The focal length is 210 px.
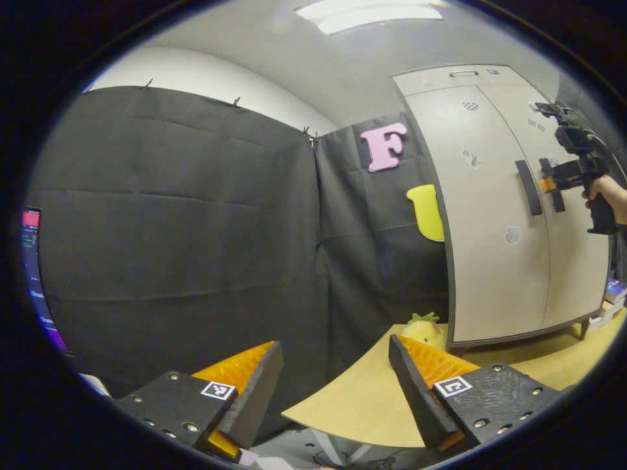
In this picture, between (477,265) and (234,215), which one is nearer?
(477,265)

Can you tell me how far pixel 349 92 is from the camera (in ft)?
6.248

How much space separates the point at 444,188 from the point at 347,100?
2403 mm

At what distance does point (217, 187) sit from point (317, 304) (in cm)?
81.6

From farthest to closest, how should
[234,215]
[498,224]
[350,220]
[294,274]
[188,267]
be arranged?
[350,220]
[294,274]
[234,215]
[188,267]
[498,224]

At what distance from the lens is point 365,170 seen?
112.5cm

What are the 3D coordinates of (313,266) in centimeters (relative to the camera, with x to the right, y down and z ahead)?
(-0.3, 18.8, 110.5)

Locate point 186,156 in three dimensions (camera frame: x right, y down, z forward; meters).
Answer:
(-0.522, -0.361, 0.680)

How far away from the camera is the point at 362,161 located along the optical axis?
44.73 inches

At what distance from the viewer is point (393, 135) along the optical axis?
3.378 ft

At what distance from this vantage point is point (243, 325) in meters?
0.742

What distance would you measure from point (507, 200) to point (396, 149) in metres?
0.837

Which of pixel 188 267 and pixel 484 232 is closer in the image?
pixel 484 232

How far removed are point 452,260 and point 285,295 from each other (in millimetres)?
733

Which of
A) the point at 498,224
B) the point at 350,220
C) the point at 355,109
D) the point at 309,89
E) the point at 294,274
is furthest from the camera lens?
the point at 355,109

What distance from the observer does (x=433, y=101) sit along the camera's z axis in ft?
1.423

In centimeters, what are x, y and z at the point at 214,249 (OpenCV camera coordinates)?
(-37.9, 5.8, 73.4)

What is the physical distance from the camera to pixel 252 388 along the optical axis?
7.7cm

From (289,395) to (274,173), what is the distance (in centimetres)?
132.9

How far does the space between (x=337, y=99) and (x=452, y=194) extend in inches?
95.18

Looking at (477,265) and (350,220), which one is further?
(350,220)

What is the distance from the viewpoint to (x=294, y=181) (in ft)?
3.755

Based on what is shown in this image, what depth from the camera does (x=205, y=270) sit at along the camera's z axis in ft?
2.253
